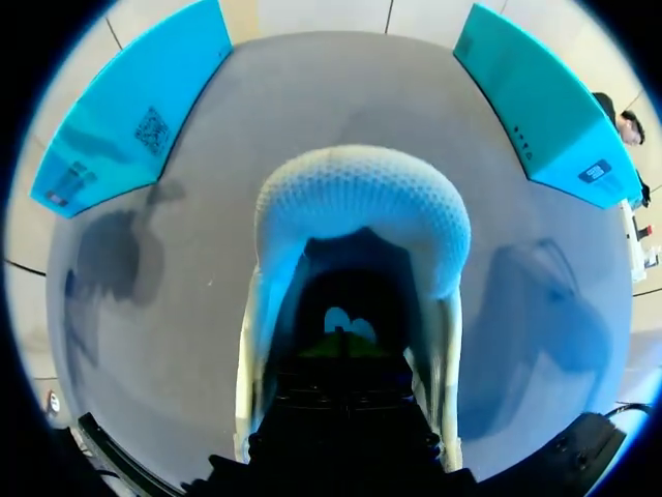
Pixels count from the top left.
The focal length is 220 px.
Quick one: the surface at (392, 94) or the surface at (168, 347), which is farther out from the camera?
Answer:
the surface at (392, 94)
Say the depth of the surface at (433, 138).
Answer:
17.7 centimeters
how far away is the surface at (264, 368) from the camera in this shot
Answer:
6.7 centimeters
Guess how far the surface at (390, 107) is from the lens.
Answer:
18.3 centimeters
What's the distance to the surface at (461, 385) from the camera position?
Answer:
13.3 centimeters
What is the distance between the surface at (461, 385) and the surface at (264, 368), measured point to point?
Answer:
15.2 centimeters
distance from camera to the surface at (226, 354)?
Answer:
13.0 centimeters
